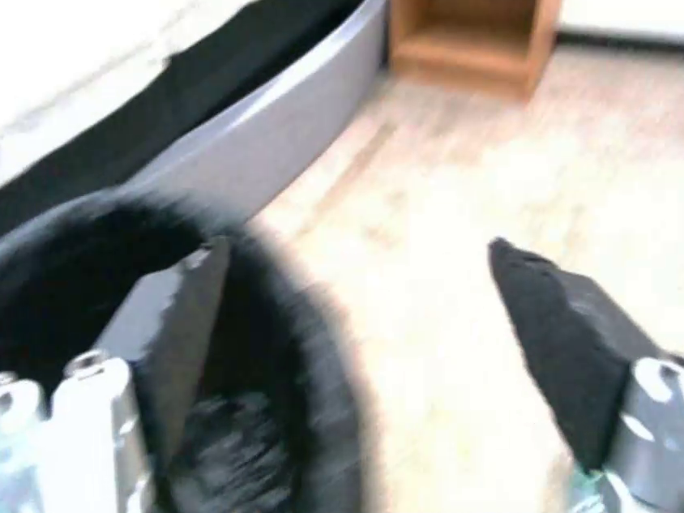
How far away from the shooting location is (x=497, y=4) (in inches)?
49.05

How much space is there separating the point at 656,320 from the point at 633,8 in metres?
0.818

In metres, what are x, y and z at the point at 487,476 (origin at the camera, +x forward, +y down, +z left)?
(0.508, 0.212, -0.186)

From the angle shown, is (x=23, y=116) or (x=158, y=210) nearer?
(x=158, y=210)

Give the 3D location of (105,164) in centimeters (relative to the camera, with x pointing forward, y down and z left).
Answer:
(59.9, -10.6, 36.6)

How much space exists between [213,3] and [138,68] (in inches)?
6.43

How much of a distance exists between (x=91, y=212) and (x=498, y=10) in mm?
1309

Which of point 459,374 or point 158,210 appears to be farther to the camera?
point 459,374

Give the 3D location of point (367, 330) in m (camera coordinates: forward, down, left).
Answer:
(0.662, 0.093, -0.042)

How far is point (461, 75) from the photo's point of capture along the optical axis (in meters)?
1.120

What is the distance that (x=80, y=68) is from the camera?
1.623 ft

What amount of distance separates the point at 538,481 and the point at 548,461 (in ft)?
0.089

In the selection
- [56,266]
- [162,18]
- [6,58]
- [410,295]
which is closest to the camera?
[56,266]

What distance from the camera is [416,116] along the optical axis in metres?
1.069

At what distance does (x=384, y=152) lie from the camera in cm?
97.7

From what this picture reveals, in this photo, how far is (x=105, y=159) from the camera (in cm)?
59.7

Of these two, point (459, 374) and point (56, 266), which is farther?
point (459, 374)

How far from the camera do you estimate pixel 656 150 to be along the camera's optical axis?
34.74 inches

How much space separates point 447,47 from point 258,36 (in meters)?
0.613

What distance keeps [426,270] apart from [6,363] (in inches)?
24.09

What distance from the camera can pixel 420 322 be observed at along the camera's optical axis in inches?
26.04

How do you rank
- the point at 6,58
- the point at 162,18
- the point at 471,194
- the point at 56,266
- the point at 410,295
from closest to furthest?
the point at 56,266 → the point at 6,58 → the point at 162,18 → the point at 410,295 → the point at 471,194

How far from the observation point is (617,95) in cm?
103.1
